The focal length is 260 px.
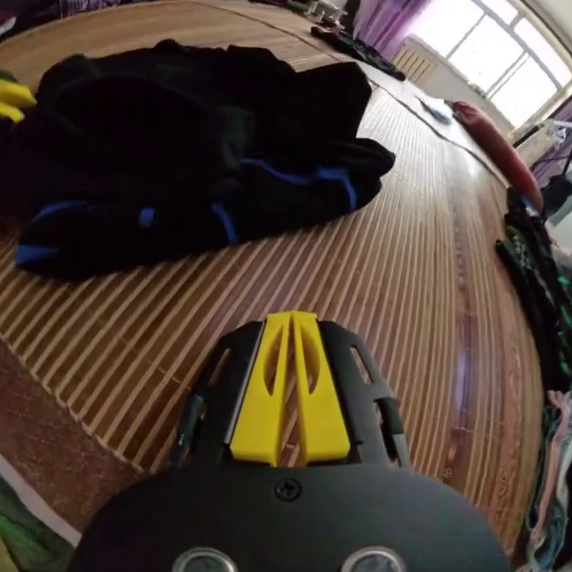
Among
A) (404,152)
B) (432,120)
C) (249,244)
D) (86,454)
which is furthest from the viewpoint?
(432,120)

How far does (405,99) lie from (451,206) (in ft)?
2.65

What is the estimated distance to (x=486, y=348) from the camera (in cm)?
31.9

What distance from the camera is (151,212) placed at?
0.576ft

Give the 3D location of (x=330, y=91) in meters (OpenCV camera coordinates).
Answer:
(0.061, -0.265, 0.288)

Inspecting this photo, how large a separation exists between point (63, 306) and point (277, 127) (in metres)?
0.32

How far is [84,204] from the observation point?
0.15 metres

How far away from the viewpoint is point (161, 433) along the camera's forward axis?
0.508 ft

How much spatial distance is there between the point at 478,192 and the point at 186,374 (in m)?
0.91

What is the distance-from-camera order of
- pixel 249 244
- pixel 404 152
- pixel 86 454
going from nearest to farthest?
1. pixel 86 454
2. pixel 249 244
3. pixel 404 152

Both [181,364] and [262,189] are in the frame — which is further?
[262,189]

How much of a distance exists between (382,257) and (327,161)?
0.479ft

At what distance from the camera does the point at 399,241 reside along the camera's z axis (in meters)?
0.36

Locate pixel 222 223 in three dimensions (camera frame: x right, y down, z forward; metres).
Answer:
(-0.060, -0.059, 0.232)

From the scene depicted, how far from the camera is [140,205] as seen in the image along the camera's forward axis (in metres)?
0.17

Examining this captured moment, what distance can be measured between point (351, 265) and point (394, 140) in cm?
47.8

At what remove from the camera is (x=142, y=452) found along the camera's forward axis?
0.468 ft

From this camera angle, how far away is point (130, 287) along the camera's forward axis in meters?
0.19

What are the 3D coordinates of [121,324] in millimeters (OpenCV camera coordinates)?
(-131, 31, 179)

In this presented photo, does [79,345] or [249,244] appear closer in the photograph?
[79,345]

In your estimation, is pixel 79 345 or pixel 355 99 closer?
pixel 79 345

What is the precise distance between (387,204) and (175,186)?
336 millimetres

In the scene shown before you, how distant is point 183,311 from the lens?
20.4 centimetres
